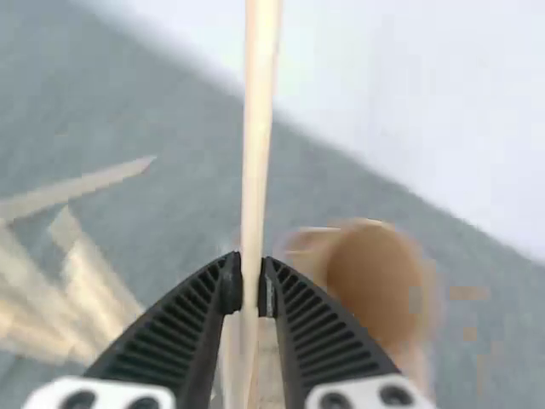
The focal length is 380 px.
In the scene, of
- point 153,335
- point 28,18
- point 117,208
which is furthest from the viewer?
point 28,18

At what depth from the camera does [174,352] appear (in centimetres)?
8.8

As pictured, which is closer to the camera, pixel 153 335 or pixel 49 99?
pixel 153 335

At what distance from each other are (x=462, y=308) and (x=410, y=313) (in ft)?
0.915

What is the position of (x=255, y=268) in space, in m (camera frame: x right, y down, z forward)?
(-0.008, 0.021, 0.127)

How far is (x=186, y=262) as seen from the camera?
35.5cm

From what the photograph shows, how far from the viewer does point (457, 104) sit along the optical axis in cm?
39.0

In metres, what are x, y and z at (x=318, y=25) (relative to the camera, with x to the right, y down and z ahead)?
(0.036, -0.176, 0.377)

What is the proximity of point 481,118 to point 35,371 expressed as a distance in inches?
17.67

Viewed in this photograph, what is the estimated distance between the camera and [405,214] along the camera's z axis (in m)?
0.494

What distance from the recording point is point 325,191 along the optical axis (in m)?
0.461

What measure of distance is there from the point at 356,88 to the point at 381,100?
0.031 m

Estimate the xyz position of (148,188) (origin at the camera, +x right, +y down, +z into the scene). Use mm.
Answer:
(-129, -16, 375)

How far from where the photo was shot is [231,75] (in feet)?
1.609

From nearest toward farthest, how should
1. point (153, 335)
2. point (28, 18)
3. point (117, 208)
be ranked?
1. point (153, 335)
2. point (117, 208)
3. point (28, 18)

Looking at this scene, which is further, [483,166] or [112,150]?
[483,166]

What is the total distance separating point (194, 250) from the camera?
0.363 metres

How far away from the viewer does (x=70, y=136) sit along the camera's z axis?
0.369m

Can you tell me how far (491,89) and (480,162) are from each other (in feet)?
0.297

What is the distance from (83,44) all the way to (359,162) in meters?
0.347

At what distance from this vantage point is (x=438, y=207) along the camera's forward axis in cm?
50.7

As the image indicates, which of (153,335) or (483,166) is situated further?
(483,166)

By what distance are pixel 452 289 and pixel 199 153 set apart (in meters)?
0.335
